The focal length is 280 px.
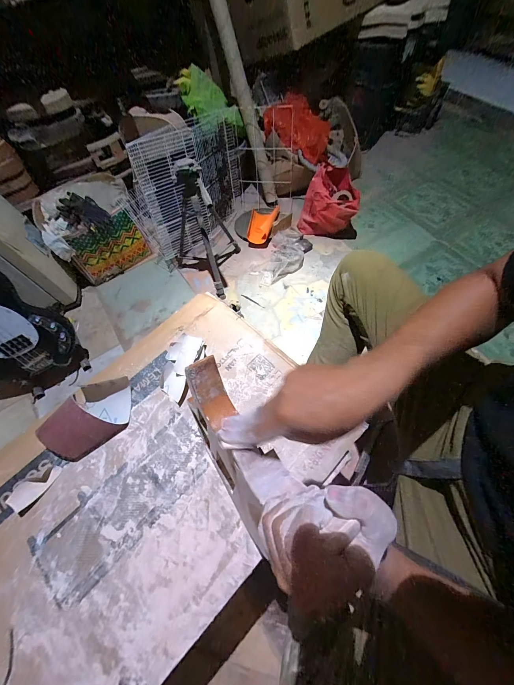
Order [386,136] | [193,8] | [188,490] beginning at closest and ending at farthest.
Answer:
[188,490], [193,8], [386,136]

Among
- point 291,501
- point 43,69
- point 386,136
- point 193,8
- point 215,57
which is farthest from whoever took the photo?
point 386,136

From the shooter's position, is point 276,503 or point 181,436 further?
point 181,436

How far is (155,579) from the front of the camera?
0.50 metres

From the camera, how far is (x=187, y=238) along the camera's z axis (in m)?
1.30

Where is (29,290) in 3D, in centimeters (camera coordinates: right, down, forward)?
(-92.3, -21.0, 112.0)

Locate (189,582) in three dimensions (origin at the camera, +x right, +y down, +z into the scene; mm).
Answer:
(-120, 427, 491)

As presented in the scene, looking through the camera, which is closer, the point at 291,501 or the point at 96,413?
the point at 291,501

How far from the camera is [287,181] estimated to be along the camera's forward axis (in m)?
1.46

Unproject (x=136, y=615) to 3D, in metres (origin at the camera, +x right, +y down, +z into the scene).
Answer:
(-0.207, 0.471, 0.475)

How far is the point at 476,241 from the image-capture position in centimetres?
130.9

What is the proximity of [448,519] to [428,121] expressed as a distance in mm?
2516

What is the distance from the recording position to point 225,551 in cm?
51.2

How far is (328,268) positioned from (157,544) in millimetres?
1244

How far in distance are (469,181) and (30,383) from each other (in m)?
2.33

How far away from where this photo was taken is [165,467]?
0.58 m

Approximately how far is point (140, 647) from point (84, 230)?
1296mm

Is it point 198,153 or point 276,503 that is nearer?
point 276,503

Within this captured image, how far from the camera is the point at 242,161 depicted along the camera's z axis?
4.602 ft

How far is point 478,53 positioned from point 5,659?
3297mm

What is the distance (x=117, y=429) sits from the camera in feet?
1.96

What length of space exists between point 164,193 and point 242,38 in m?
0.99

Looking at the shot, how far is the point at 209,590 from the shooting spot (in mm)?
485
